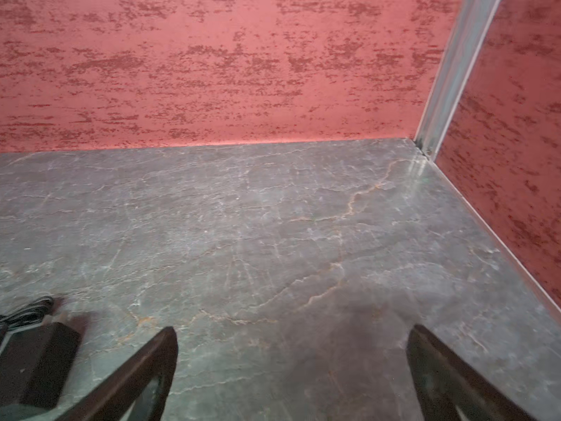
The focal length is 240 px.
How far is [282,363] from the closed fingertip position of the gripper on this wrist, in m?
0.108

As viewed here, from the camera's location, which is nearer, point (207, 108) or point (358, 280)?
point (358, 280)

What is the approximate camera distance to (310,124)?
432 millimetres

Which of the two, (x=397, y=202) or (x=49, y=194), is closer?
(x=397, y=202)

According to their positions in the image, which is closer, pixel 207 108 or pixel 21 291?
pixel 21 291

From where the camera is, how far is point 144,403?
0.082 m

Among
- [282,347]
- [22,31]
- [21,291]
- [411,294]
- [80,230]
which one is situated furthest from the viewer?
[22,31]

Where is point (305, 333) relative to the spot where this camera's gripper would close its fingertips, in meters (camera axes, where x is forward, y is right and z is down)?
(0.103, 0.018, 0.047)

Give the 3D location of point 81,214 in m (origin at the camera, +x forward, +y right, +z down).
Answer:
(0.315, -0.255, 0.004)

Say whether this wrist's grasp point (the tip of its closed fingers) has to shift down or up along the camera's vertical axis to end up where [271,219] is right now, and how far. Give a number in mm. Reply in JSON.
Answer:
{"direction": "up", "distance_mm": 38}

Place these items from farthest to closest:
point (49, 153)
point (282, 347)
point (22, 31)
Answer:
point (49, 153) > point (22, 31) > point (282, 347)

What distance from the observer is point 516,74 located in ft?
0.915

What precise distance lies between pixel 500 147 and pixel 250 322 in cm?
37.9

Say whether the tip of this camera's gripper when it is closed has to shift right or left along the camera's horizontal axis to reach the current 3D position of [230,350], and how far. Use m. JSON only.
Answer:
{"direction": "left", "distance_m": 0.042}

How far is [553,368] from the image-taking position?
6.71 inches

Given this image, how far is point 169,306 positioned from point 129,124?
0.355 m

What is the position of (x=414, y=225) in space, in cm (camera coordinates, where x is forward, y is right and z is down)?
(27.3, 15.8, 1.6)

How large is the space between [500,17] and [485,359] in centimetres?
38.8

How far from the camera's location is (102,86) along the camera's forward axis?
1.282 feet

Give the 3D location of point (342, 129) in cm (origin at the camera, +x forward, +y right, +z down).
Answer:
(44.0, 11.8, -14.4)

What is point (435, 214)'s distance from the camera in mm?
283

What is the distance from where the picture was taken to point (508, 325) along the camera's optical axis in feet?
0.630

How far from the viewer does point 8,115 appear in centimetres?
42.5

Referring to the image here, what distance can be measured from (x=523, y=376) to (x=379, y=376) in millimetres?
105

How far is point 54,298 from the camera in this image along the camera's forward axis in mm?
234

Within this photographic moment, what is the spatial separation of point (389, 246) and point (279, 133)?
0.932 feet

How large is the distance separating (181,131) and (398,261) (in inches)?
16.15
